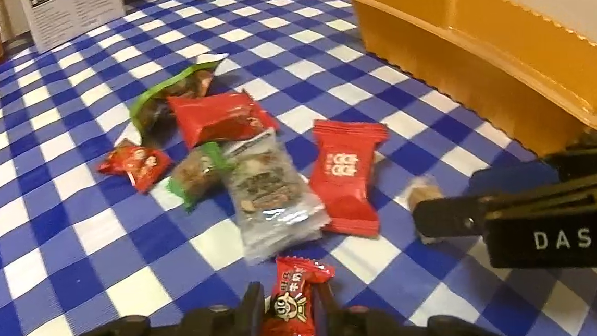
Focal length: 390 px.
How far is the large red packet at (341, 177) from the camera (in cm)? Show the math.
True size ≈ 3.5 cm
Opposite edges: (311, 174), (372, 180)
Apparent size = sqrt((372 - 311)^2 + (180 - 174)^2) = 61 px
Distance = focal length * true size / apparent size = 390 * 3.5 / 61 = 22.4 cm
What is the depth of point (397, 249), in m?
0.204
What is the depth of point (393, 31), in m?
0.310
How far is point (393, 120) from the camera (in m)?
0.285
